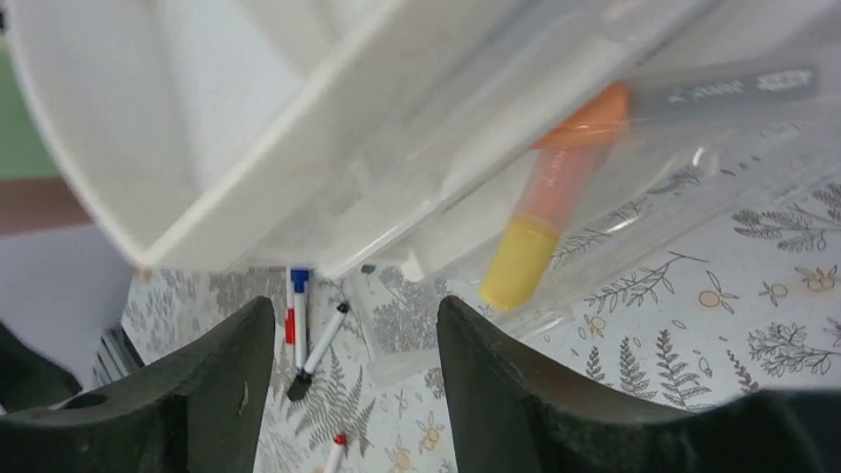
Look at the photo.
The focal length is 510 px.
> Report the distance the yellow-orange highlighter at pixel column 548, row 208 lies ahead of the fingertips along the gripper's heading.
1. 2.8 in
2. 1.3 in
1
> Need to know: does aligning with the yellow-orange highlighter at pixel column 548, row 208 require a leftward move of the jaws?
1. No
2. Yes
1
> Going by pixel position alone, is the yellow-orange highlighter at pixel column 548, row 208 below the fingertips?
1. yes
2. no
2
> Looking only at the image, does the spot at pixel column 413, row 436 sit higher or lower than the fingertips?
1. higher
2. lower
2
